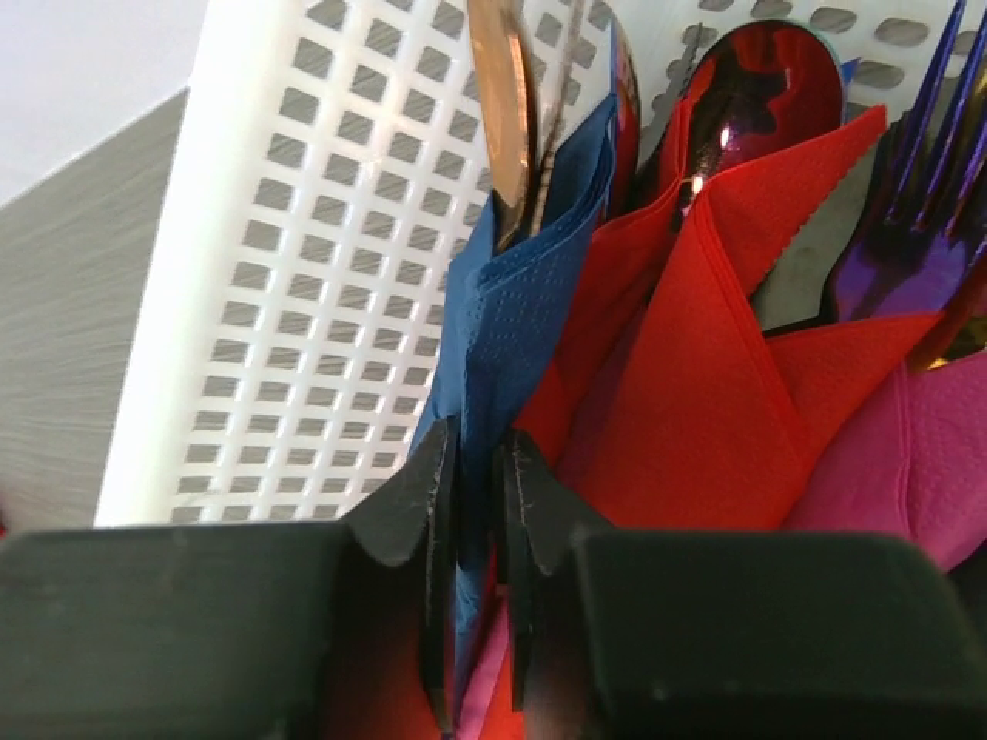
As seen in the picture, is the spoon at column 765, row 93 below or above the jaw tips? above
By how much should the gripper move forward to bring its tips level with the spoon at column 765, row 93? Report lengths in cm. 4.4 cm
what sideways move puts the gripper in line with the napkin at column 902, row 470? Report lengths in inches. right: 3.1 in
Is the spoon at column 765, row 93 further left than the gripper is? no
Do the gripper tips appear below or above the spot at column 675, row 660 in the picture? above
